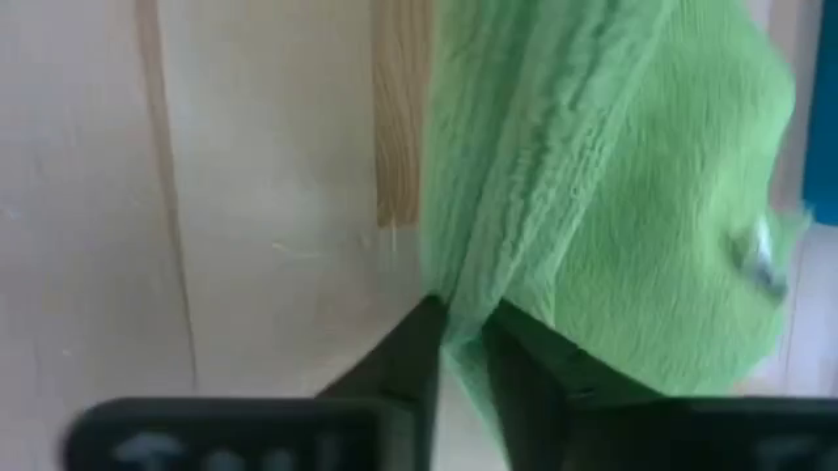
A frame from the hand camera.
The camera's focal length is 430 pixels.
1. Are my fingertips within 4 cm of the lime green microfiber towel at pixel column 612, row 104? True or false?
false
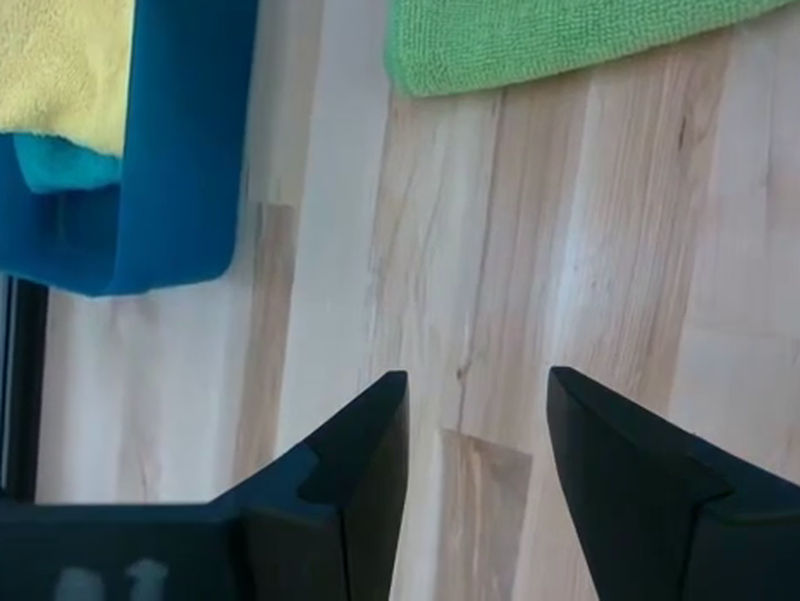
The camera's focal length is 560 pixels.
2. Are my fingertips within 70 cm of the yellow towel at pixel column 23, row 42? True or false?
true
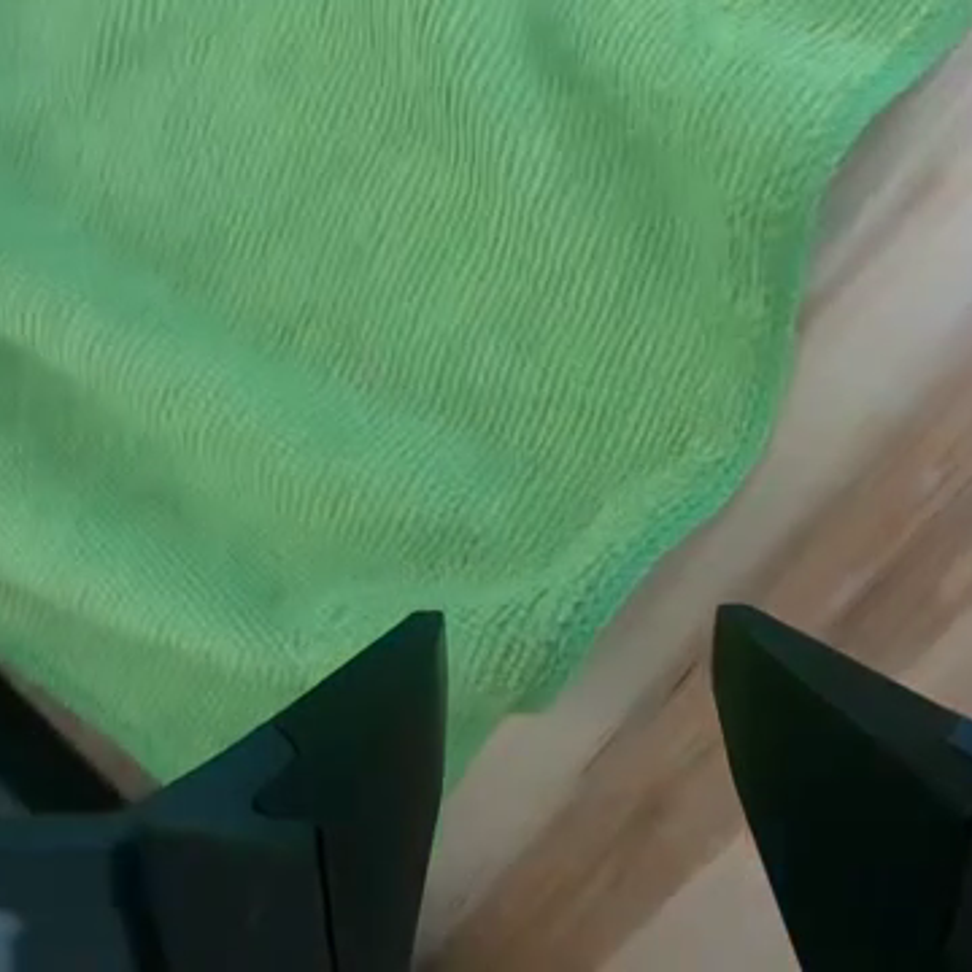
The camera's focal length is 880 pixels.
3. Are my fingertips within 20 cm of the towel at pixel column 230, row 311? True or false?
true
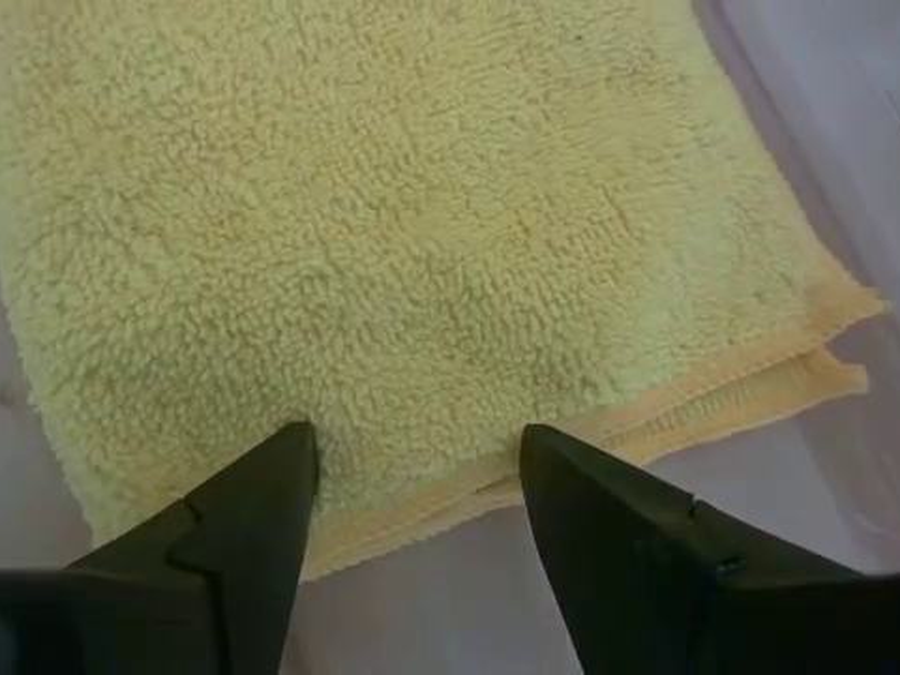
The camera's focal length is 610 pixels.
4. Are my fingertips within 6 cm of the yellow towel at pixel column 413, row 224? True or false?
true
